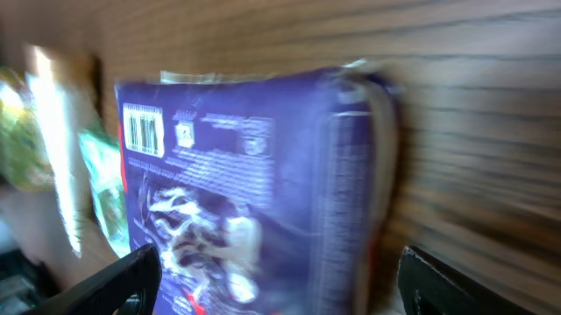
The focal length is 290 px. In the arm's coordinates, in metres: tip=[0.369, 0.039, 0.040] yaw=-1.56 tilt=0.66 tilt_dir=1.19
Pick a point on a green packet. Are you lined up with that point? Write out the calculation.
Green packet: pixel (98, 144)
Where the gripper would land, going straight down: (281, 257)
Offset right in the image ≈ -0.184 m
Offset up in the image ≈ 0.020 m
Image right, in the arm's axes = (cos(yaw), sin(yaw)) = (cos(-1.56), sin(-1.56)) = (0.011, -1.000)
Image up, in the arm's axes = (-sin(yaw), cos(yaw)) = (1.000, 0.011)
Move = offset right × image right + offset up × image up = -0.184 × (0.011, -1.000) + 0.020 × (1.000, 0.011) = (0.018, 0.184) m
Target = tip + move = (0.369, 0.039) + (0.018, 0.184) = (0.387, 0.223) m
Length of the move = √(0.018² + 0.184²) = 0.185 m
Lined up (within 0.02 m)? 0.185 ≥ 0.02, so no
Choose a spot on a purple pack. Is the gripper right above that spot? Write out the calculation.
Purple pack: pixel (259, 157)
Where the gripper would land, going straight down: (281, 257)
Offset right in the image ≈ -0.009 m
Offset up in the image ≈ 0.034 m
Image right, in the arm's axes = (cos(yaw), sin(yaw)) = (cos(-1.56), sin(-1.56)) = (0.011, -1.000)
Image up, in the arm's axes = (-sin(yaw), cos(yaw)) = (1.000, 0.011)
Move = offset right × image right + offset up × image up = -0.009 × (0.011, -1.000) + 0.034 × (1.000, 0.011) = (0.034, 0.009) m
Target = tip + move = (0.369, 0.039) + (0.034, 0.009) = (0.403, 0.048) m
Length of the move = √(0.034² + 0.009²) = 0.035 m
Lined up (within 0.02 m)? 0.035 ≥ 0.02, so no
